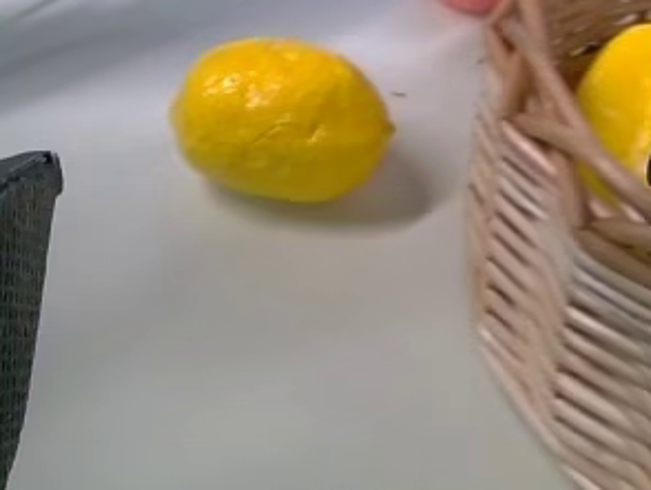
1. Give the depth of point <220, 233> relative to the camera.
Maybe 30 cm.
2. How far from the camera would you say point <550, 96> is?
Estimated at 19 cm.
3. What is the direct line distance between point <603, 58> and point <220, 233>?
About 14 cm.
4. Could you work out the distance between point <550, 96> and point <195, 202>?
Roughly 15 cm.
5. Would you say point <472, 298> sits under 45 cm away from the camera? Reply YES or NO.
YES
